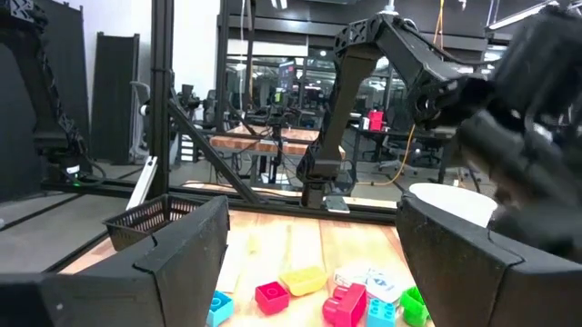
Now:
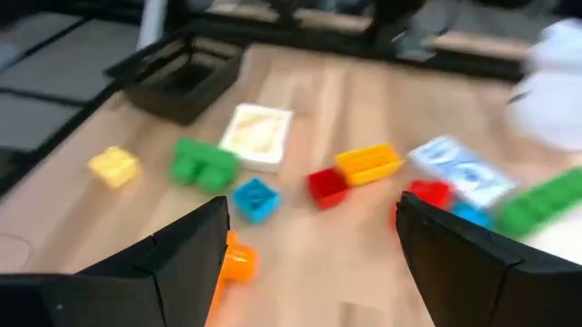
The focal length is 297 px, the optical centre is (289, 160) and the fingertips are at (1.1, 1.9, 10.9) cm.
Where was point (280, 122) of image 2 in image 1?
[237, 256]
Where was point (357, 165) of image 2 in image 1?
[296, 279]
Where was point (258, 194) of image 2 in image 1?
[216, 301]
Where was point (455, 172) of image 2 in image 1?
[369, 280]
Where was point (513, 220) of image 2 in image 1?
[411, 306]
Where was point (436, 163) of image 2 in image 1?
[354, 275]
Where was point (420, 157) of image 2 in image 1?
[343, 272]
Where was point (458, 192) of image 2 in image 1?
[372, 292]
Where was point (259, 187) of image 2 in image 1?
[217, 296]
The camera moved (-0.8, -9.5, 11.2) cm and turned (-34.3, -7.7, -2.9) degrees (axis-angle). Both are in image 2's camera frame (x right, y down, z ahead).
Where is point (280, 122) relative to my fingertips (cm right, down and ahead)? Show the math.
In image 1: (237, 256)
Lens distortion: small
Without the rotation = (237, 256) rotated by (34.3, 7.7, 2.9) degrees = (279, 71)
Shift in y = 71 - 122 = -51 px
Pixels from centre = 71 - 160 = -89 px
Depth = (focal length × move down - pixels from centre × move ahead) / shift = (297 × (-9.5) - (-89) × 11.2) / (-51) = (-2821.5 - (-996.8)) / (-51) = -1824.7 / (-51) = 35.8 cm
Right of the camera = (x - centre x) × depth / focal length = (280 - 289) × 35.8 / 297 = -1.1 cm
Down from the camera = (y - centre y) × depth / focal length = (122 - 160) × 35.8 / 297 = -4.6 cm
From the fingertips = (right, down, depth) - fingertips = (-1.1, -4.6, 35.8) - (1.1, 1.9, 10.9) = (-2.2, -6.5, 24.9) cm
Between the fingers? no
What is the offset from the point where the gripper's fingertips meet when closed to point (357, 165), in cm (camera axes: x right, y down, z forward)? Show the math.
In image 1: (296, 279)
Lens distortion: small
Without the rotation = (296, 279) rotated by (34.3, 7.7, 2.9) degrees = (335, 96)
Shift in y = 96 - 165 = -69 px
Pixels from centre = 96 - 160 = -64 px
Depth = (focal length × move down - pixels from centre × move ahead) / shift = (297 × (-9.5) - (-64) × 11.2) / (-69) = (-2821.5 - (-716.8)) / (-69) = -2104.7 / (-69) = 30.5 cm
Right of the camera ≈ 7.1 cm
Down from the camera ≈ 0.6 cm
From the fingertips = (right, down, depth) - fingertips = (7.1, 0.6, 30.5) - (1.1, 1.9, 10.9) = (6.0, -1.3, 19.6) cm
Between the fingers? no
